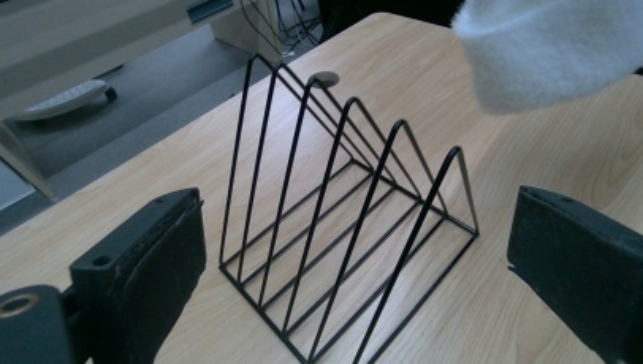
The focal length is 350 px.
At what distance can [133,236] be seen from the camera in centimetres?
6.5

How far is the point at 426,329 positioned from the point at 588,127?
32.4cm

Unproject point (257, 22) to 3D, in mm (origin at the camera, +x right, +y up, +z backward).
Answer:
(-311, 770, -1655)

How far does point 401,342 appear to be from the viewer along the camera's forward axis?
270 millimetres

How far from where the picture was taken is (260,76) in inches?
66.39

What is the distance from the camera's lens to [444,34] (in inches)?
23.30

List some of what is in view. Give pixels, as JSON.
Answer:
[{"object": "rack", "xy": [355, 230]}]

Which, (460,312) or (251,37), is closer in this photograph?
(460,312)

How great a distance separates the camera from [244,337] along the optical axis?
284 mm

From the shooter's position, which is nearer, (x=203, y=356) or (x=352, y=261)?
(x=203, y=356)

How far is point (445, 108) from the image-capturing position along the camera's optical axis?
0.46m

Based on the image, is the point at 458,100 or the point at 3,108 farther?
the point at 3,108

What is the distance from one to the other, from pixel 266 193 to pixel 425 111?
0.777 ft

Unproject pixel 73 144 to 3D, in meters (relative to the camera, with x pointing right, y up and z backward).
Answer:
(-1.077, 0.162, -1.472)

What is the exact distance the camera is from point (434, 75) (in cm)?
51.4

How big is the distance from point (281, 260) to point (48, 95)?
1236 mm

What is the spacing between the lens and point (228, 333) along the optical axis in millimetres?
288

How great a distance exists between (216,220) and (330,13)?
149.6 centimetres
